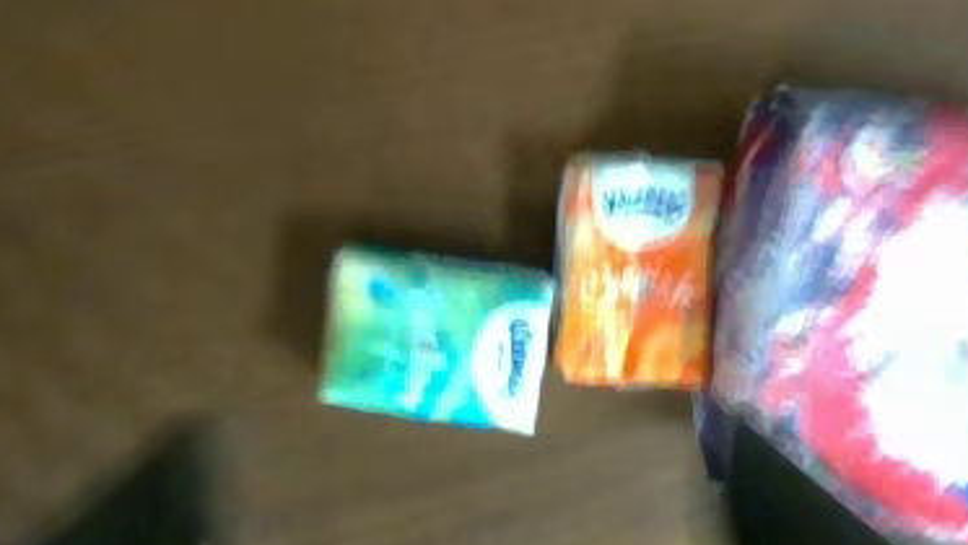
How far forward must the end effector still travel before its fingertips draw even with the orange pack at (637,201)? 176 mm
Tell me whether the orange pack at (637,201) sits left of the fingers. no
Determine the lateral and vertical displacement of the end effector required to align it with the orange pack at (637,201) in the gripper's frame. 56 mm to the right, then 66 mm down
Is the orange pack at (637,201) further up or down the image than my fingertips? up
